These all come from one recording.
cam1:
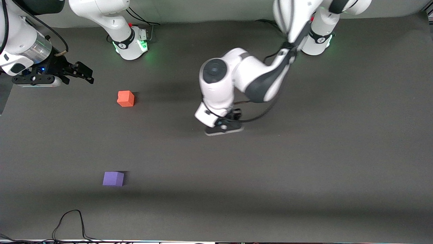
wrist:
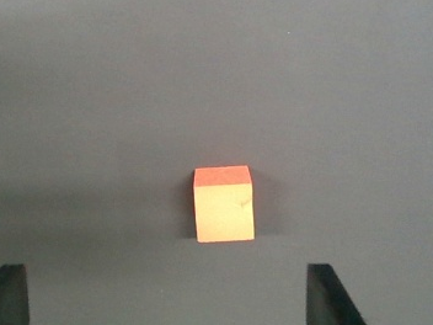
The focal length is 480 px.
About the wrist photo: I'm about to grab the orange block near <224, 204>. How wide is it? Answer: 0.063 m.
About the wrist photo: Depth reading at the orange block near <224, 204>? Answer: 0.495 m.
